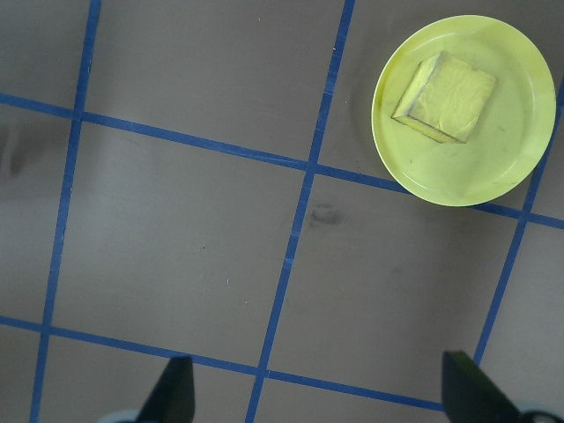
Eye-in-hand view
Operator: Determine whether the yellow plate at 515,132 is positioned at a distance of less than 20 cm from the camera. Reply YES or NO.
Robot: NO.
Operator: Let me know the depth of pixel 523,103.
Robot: Looks like 41.6 cm.
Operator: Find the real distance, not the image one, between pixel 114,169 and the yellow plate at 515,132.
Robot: Roughly 41.8 cm.
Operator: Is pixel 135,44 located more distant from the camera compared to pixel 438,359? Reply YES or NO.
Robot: NO.
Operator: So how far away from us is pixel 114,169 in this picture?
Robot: Close to 42.2 cm.
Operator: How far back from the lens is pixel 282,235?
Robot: Approximately 43.7 cm.
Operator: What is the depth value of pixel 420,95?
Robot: Its depth is about 35.5 cm.
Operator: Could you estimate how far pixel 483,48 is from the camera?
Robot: The depth is 40.6 cm.
